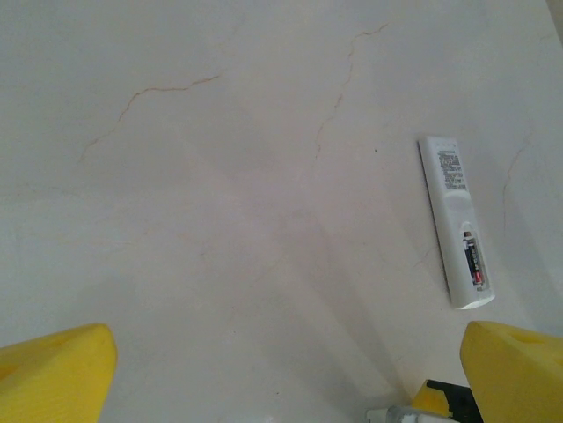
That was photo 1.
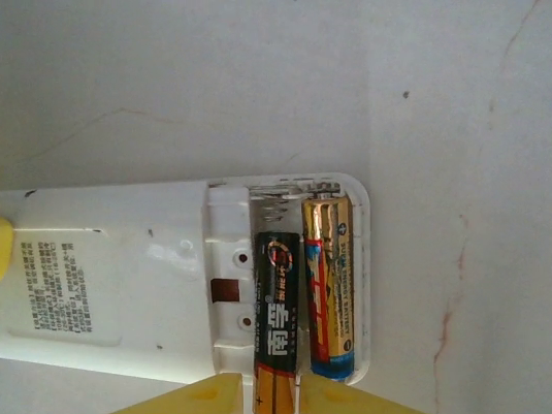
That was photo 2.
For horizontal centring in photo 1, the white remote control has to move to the left.
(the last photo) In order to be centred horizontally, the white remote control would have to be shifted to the right.
